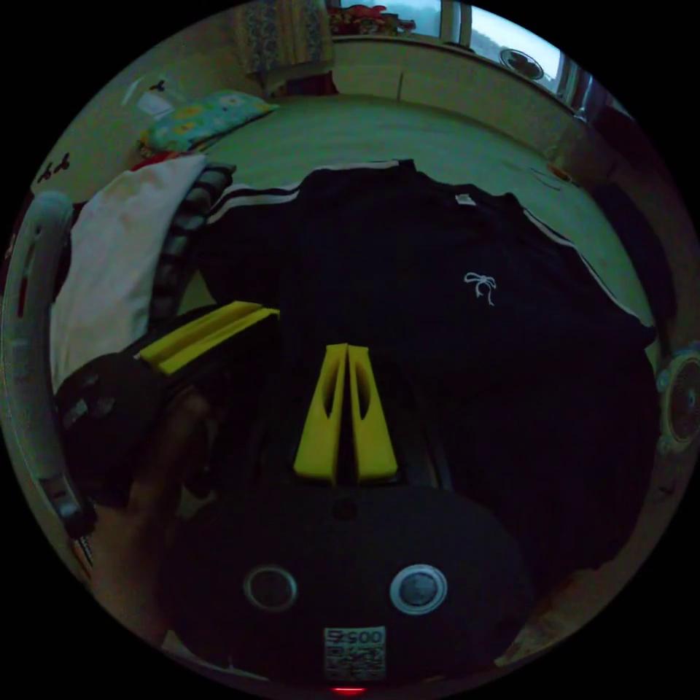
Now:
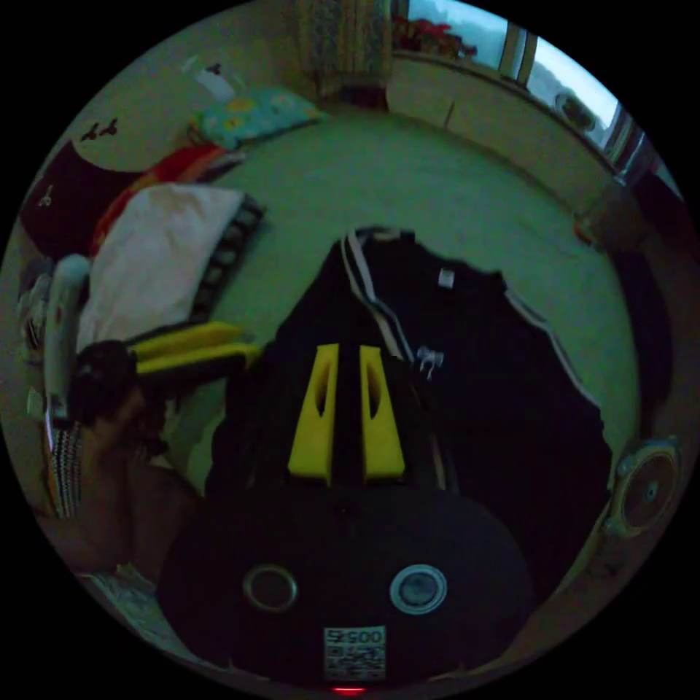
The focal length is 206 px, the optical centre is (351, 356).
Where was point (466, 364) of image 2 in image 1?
[521, 283]
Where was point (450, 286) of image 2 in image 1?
[472, 204]
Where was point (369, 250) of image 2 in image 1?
[364, 181]
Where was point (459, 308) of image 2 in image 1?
[490, 226]
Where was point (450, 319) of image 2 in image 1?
[486, 237]
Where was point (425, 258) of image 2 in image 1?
[433, 184]
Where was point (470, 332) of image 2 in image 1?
[510, 249]
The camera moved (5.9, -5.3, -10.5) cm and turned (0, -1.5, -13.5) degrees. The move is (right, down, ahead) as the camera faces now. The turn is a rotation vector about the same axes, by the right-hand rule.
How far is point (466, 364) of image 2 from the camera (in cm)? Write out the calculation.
In image 1: (521, 283)
Lens distortion: too large to triangulate
Depth: about 30.4 cm
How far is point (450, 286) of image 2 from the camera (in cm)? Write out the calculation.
In image 1: (472, 204)
Lens distortion: too large to triangulate
Depth: about 33.3 cm
